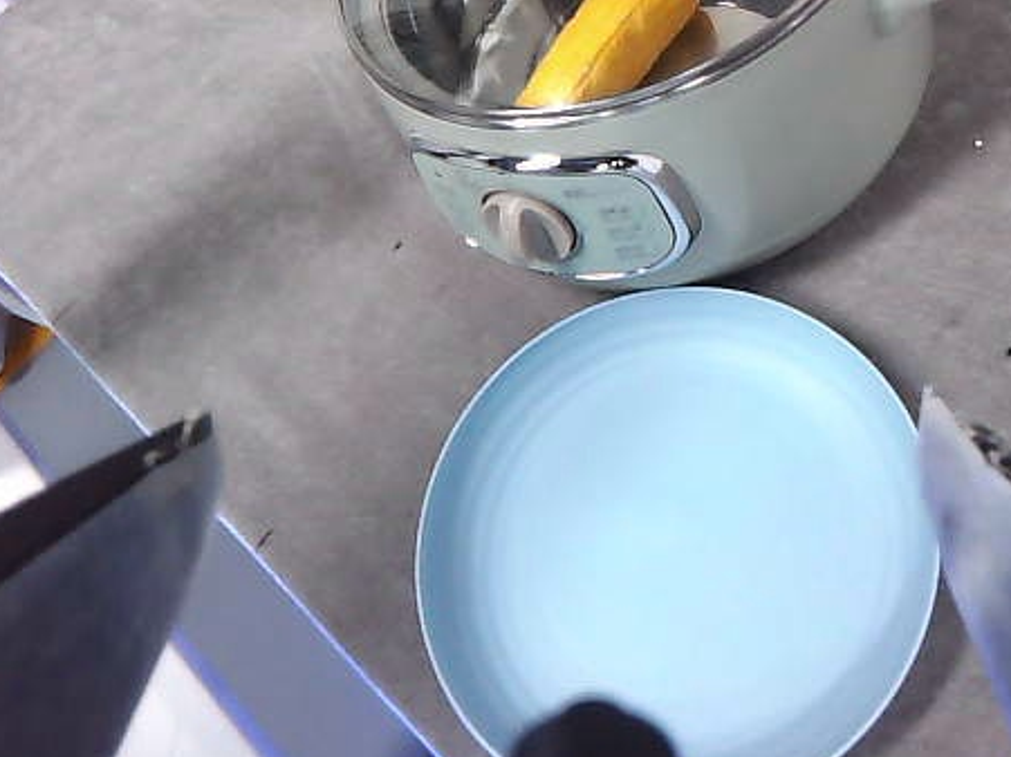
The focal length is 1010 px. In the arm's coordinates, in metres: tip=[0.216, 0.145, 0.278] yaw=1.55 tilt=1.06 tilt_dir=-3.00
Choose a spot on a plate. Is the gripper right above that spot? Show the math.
Plate: at (684, 520)
Going straight down, the gripper lands: below the picture
Error right in the picture ≈ -0.027 m
Error up in the picture ≈ 0.096 m
Picture right, in the arm's axes = (cos(yaw), sin(yaw)) = (cos(1.55), sin(1.55)) = (0.021, 1.000)
Picture up, in the arm's axes = (-sin(yaw), cos(yaw)) = (-1.000, 0.021)
Move = error right · picture right + error up · picture up = -0.027 · (0.021, 1.000) + 0.096 · (-1.000, 0.021) = (-0.097, -0.025) m
Target = tip + move = (0.216, 0.145) + (-0.097, -0.025) = (0.119, 0.120) m
Distance to move = √((-0.097)² + (-0.025)²) = 0.100 m
Lined up (within 0.02 m)? 0.100 ≥ 0.02, so no
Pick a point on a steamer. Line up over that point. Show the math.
Steamer: at (740, 182)
Going straight down, the gripper lands: below the picture
Error right in the picture ≈ 0.015 m
Error up in the picture ≈ 0.193 m
Picture right, in the arm's axes = (cos(yaw), sin(yaw)) = (cos(1.55), sin(1.55)) = (0.021, 1.000)
Picture up, in the arm's axes = (-sin(yaw), cos(yaw)) = (-1.000, 0.021)
Move = error right · picture right + error up · picture up = 0.015 · (0.021, 1.000) + 0.193 · (-1.000, 0.021) = (-0.193, 0.019) m
Target = tip + move = (0.216, 0.145) + (-0.193, 0.019) = (0.023, 0.164) m
Distance to move = √((-0.193)² + 0.019²) = 0.194 m
Already lined up (within 0.02 m)? 0.194 ≥ 0.02, so no
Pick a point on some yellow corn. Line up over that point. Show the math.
Yellow corn: at (617, 21)
Going straight down, the gripper lands: below the picture
Error right in the picture ≈ -0.029 m
Error up in the picture ≈ 0.291 m
Picture right, in the arm's axes = (cos(yaw), sin(yaw)) = (cos(1.55), sin(1.55)) = (0.021, 1.000)
Picture up, in the arm's axes = (-sin(yaw), cos(yaw)) = (-1.000, 0.021)
Move = error right · picture right + error up · picture up = -0.029 · (0.021, 1.000) + 0.291 · (-1.000, 0.021) = (-0.292, -0.023) m
Target = tip + move = (0.216, 0.145) + (-0.292, -0.023) = (-0.076, 0.122) m
Distance to move = √((-0.292)² + (-0.023)²) = 0.293 m
Already lined up (within 0.02 m)? 0.293 ≥ 0.02, so no
